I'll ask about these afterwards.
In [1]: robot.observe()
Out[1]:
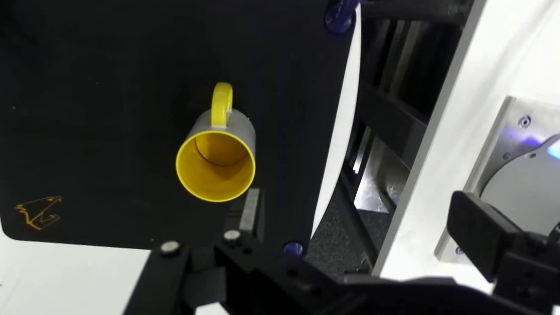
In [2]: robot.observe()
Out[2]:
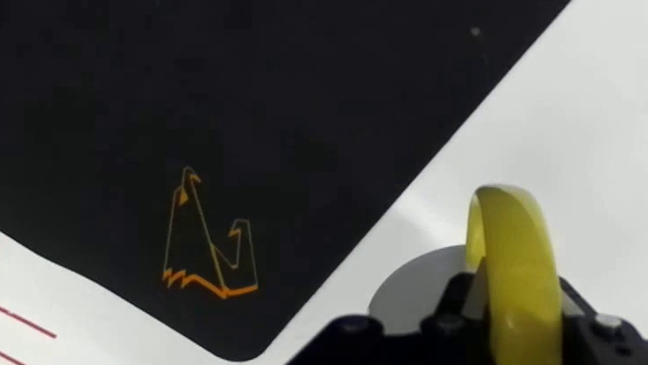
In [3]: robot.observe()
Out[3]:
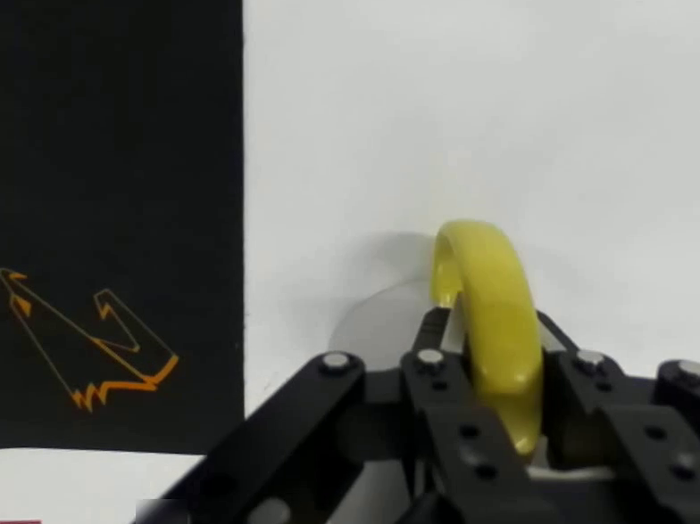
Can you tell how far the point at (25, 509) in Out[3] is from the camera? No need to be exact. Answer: Close to 26 cm.
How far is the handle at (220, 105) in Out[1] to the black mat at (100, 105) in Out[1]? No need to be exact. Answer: ~17 cm
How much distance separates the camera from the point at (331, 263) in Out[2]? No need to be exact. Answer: About 28 cm.
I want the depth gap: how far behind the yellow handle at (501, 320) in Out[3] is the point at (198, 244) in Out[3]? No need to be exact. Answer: Just about 6 cm.
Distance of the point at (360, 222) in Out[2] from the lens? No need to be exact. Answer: 27 cm from the camera.
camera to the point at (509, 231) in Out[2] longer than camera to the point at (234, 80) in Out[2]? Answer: No.
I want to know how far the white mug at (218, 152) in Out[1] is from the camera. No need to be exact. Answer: Estimated at 45 cm.
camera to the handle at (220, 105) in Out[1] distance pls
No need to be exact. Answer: Its depth is about 35 cm.
